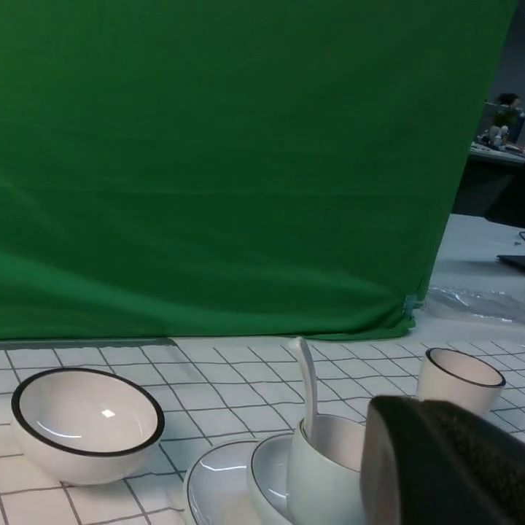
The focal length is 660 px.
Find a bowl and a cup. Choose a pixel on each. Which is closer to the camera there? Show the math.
Bowl: pixel (88, 420), depth: about 51.4 cm
Cup: pixel (461, 380), depth: about 64.1 cm
Compare the depths: 51.4 < 64.1
Closer: bowl
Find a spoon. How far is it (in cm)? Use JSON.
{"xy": [311, 392], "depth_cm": 46.0}
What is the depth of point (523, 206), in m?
1.489
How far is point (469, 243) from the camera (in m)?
1.543
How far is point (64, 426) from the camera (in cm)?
50.5
